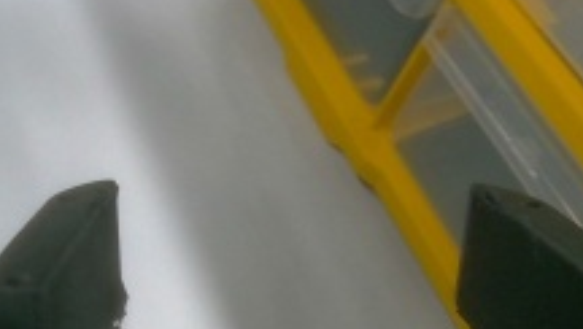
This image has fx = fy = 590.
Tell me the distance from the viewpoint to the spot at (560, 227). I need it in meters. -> About 0.086 m.
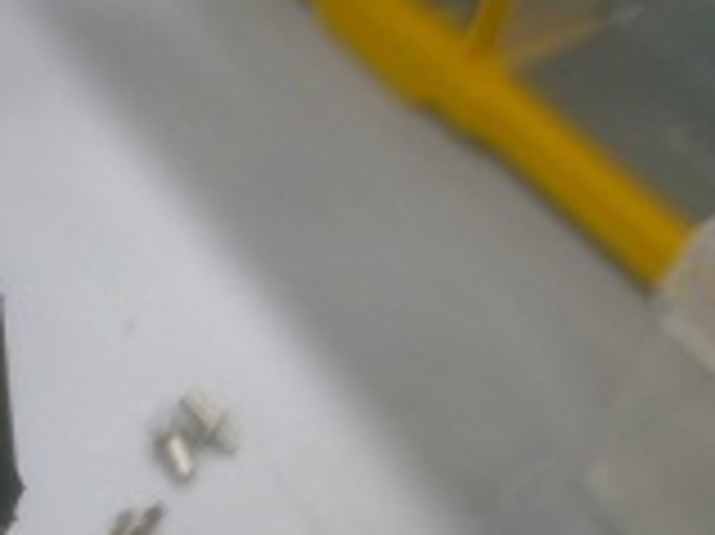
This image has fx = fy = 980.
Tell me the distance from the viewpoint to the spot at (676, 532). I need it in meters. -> About 0.214 m.
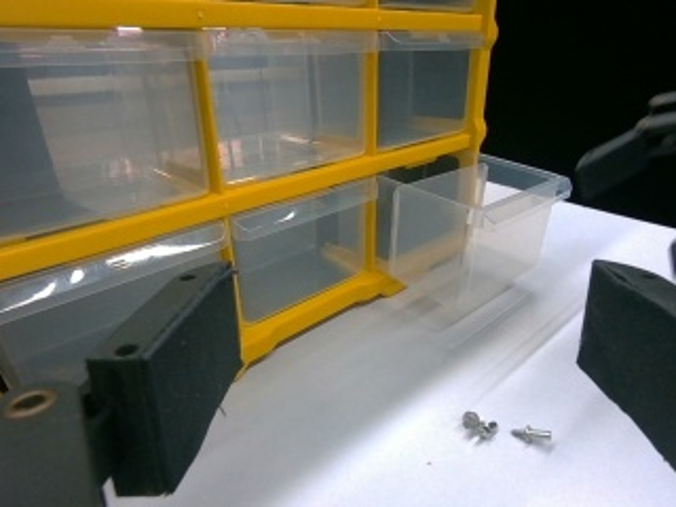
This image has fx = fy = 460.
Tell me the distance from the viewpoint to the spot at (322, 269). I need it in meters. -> About 0.344 m.
